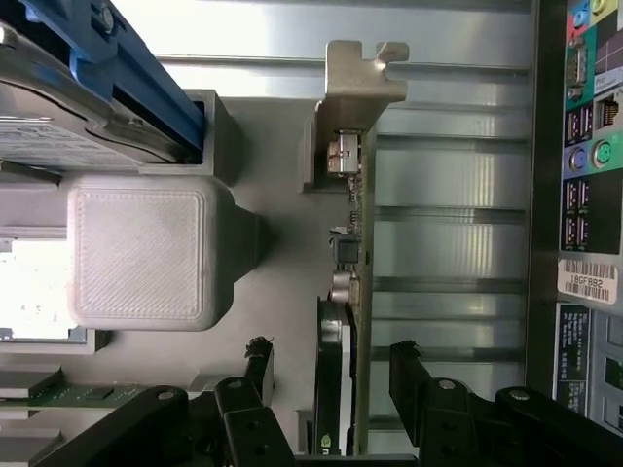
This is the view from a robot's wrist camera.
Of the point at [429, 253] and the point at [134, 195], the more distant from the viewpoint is the point at [429, 253].
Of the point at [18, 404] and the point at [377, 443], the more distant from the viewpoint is the point at [377, 443].
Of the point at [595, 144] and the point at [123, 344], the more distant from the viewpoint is the point at [123, 344].
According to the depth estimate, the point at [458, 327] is 21 centimetres from the camera.
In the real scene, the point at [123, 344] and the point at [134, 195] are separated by 17 centimetres, point to point.
